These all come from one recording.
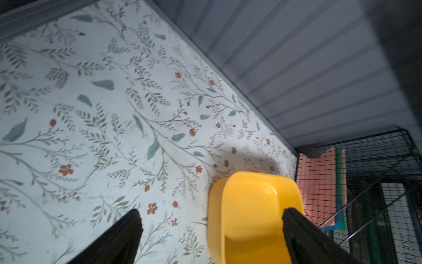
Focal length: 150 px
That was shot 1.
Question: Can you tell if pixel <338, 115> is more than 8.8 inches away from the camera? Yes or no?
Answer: Yes

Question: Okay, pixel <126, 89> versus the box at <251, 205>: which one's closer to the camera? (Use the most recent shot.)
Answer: Pixel <126, 89>

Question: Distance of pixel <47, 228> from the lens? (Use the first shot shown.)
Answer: 6.9 inches

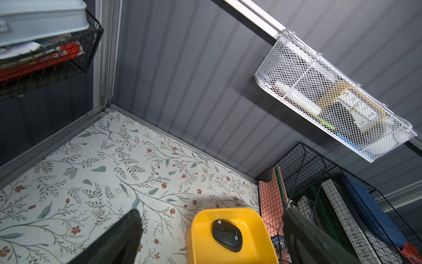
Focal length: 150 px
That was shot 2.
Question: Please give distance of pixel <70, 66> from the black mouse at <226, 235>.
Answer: 18.7 inches

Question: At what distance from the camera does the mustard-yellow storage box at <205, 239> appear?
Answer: 15.7 inches

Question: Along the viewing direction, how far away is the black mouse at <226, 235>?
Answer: 16.1 inches

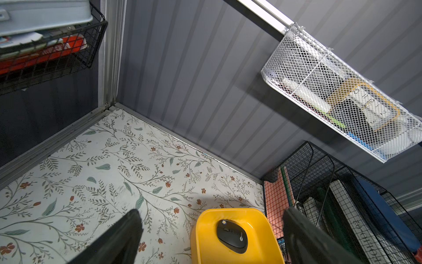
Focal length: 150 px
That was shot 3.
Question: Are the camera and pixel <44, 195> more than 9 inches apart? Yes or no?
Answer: Yes

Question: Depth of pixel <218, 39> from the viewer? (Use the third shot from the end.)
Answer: 15.1 inches

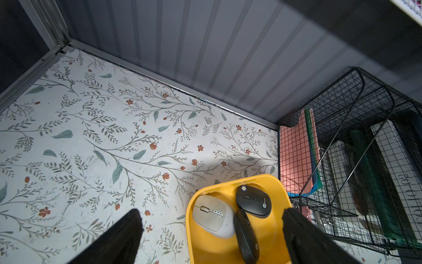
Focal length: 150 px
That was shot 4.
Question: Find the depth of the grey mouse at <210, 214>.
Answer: 11.7 inches

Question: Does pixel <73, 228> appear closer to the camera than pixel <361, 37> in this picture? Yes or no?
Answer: Yes

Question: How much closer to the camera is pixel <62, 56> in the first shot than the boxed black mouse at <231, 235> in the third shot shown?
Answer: 6.8 inches

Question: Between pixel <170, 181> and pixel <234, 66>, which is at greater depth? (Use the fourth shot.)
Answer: Pixel <234, 66>

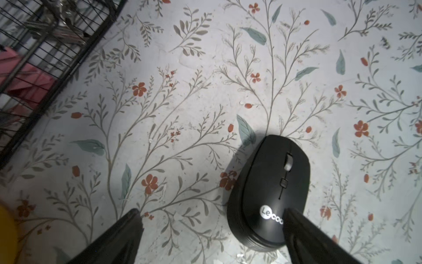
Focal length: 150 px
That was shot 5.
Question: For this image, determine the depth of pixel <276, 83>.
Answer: 6.6 inches

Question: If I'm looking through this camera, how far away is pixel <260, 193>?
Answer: 4.7 inches

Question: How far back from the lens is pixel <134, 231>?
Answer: 3.4 inches

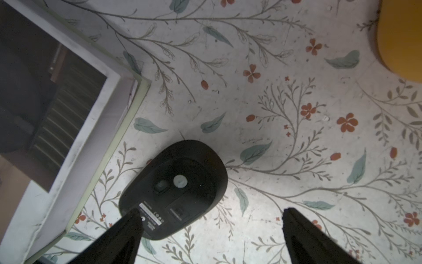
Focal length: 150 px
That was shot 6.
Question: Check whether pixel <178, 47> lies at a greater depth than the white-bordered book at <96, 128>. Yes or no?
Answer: Yes

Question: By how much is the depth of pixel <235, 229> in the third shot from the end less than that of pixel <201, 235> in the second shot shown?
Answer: 3.8 inches

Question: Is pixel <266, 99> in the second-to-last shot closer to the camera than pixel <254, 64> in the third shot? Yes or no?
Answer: Yes

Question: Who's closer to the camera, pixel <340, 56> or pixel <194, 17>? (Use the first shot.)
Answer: Pixel <340, 56>

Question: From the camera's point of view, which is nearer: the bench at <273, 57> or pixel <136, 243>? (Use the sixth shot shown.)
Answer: Pixel <136, 243>

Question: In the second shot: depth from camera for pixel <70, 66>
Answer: 8.0 inches

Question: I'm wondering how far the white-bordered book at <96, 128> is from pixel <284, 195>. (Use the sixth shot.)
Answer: 6.3 inches

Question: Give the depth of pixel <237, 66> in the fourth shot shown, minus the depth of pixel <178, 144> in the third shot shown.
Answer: -6.7 inches

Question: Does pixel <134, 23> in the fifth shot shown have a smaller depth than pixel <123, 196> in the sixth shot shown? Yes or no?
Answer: No

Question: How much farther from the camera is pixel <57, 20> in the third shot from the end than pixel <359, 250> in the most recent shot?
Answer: 9.3 inches

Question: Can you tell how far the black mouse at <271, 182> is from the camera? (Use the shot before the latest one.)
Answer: 4.8 inches

